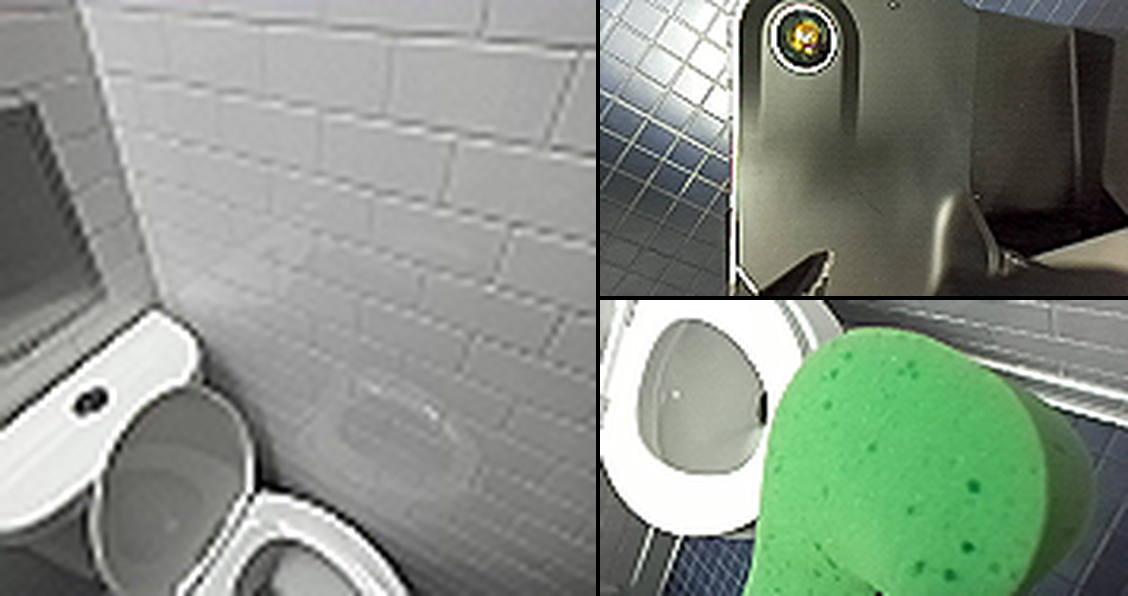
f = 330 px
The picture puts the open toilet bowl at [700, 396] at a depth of 64.1 cm.
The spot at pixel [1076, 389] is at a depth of 53.1 cm.
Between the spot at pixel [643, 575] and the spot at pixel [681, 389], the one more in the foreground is the spot at pixel [681, 389].
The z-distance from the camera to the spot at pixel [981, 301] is 39.4 cm.
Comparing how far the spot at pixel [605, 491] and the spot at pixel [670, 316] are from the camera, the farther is the spot at pixel [605, 491].
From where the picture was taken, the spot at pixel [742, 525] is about 35.2 cm away.
